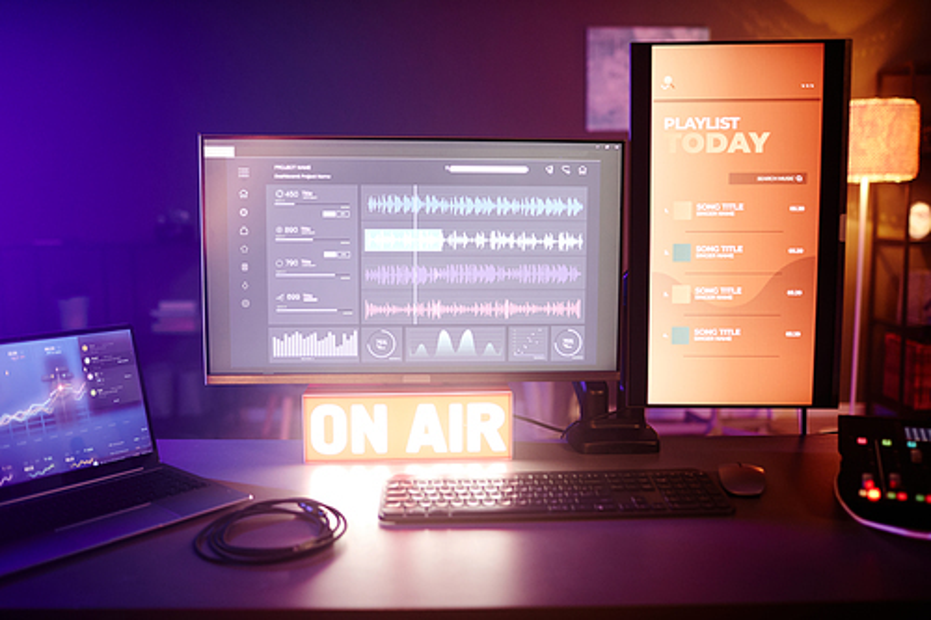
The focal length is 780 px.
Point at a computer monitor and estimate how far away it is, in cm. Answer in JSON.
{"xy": [408, 259], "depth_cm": 111.5}
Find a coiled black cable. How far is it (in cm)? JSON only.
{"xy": [269, 555], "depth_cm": 82.8}
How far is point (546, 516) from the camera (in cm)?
91.2
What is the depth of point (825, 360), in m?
1.144
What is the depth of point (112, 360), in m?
1.003
